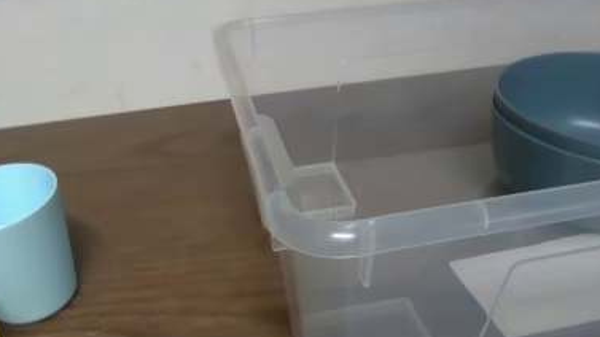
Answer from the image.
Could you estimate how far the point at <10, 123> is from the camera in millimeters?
Looks like 568 mm.
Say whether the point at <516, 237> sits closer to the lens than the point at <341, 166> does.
Yes.
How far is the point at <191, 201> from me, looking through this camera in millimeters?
It's about 435 mm away.
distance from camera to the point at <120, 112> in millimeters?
Roughly 591 mm from the viewpoint.
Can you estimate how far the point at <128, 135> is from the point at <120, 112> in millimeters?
Somewhere around 63 mm.
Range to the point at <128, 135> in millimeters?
Approximately 543 mm.
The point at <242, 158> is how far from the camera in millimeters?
I'd estimate 496 mm.
